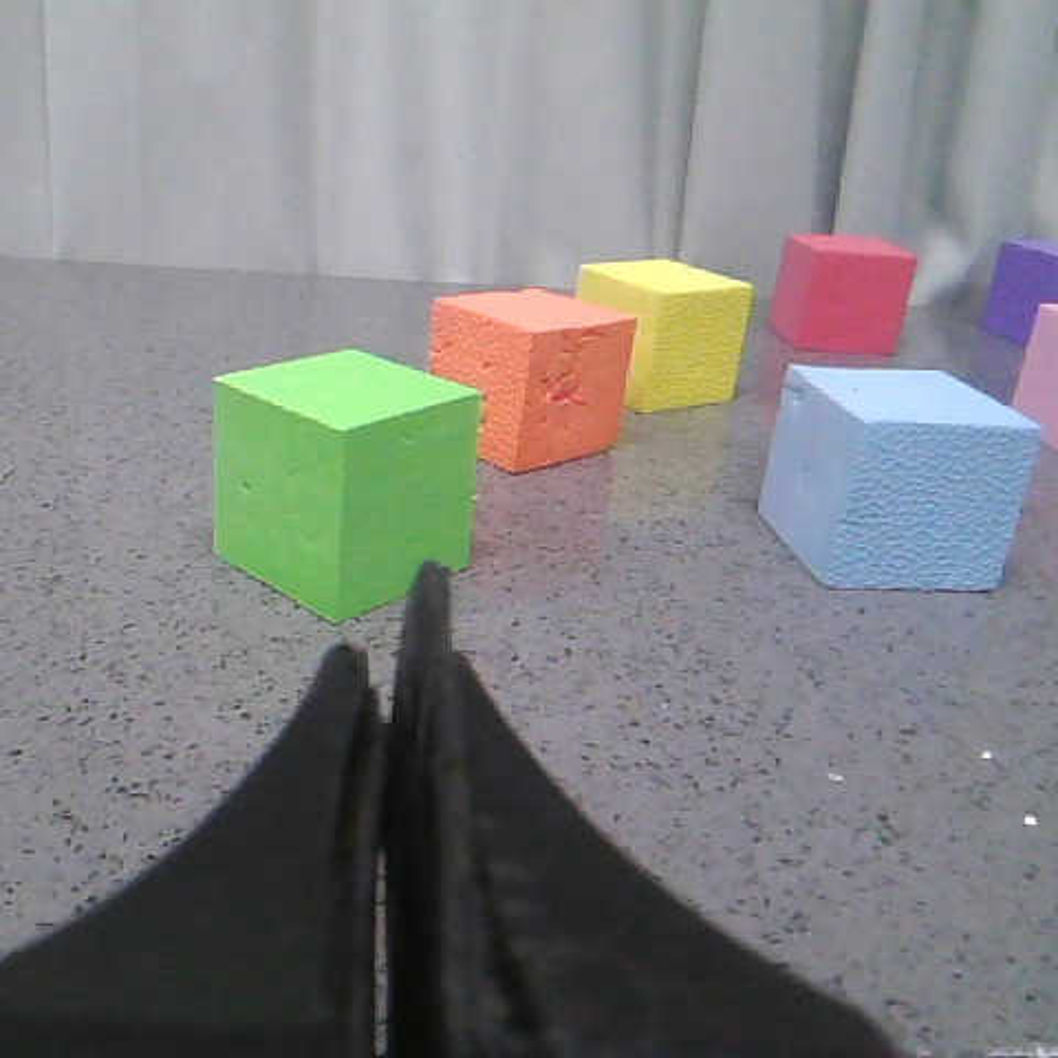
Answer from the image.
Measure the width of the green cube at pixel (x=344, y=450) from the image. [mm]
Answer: Approximately 83 mm.
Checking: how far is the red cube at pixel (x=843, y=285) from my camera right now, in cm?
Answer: Approximately 63.9 cm.
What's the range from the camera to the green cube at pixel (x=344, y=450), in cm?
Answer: Approximately 30.0 cm.
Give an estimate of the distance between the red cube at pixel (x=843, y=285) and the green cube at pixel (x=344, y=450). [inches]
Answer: Approximately 17.7 in.
